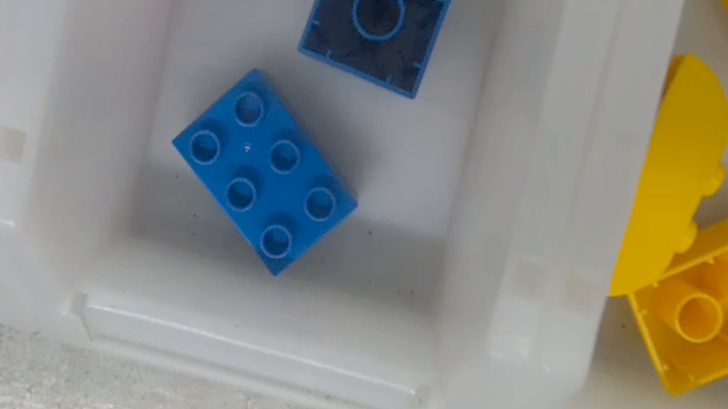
Input: If something were placed exactly halfway between the brighter blue six-stud brick at 265,171 and the dark blue square brick at 380,12, would it appear to the left of the brighter blue six-stud brick at 265,171?
Output: no
Input: Suppose the brighter blue six-stud brick at 265,171 leans over sideways onto the dark blue square brick at 380,12. Which side of the brighter blue six-stud brick at 265,171 should be propped, left or right, camera's view?
Output: right
